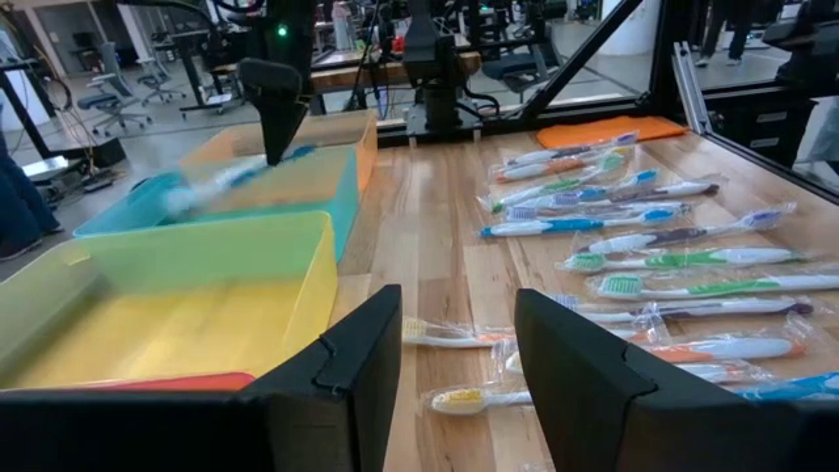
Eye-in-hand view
**Is the fingertip distance to the yellow tray at (193, 299) shorter than 900 mm?**
Yes.

**from the fingertips, is the toothbrush at (741, 256) under 610 mm away**
Yes.

